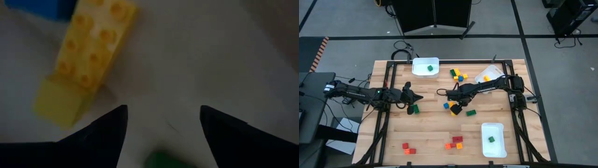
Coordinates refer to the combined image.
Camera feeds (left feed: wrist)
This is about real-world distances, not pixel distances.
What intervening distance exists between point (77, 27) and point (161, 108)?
8.4 cm

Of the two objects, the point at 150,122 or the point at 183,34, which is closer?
the point at 183,34

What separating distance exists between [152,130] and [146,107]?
0.96 inches

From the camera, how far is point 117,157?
0.088m

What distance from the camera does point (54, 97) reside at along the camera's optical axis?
9.8cm

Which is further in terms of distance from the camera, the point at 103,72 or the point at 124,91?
the point at 124,91

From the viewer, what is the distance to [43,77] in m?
0.127

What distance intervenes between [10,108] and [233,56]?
0.199 meters

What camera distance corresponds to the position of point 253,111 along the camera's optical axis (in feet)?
0.396

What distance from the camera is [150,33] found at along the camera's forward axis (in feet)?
0.352

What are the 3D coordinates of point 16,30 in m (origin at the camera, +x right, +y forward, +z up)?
(-0.103, 0.115, 0.042)

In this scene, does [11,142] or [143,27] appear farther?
[11,142]

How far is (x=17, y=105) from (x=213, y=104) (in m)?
0.175

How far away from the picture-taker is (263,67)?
0.356 feet

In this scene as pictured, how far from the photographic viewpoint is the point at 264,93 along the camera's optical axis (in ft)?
0.377

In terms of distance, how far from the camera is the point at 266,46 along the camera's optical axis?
0.339ft

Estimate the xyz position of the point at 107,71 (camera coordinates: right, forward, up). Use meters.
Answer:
(-0.031, 0.108, 0.010)

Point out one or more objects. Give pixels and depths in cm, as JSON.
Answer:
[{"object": "long yellow block", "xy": [84, 56], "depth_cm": 9.5}]
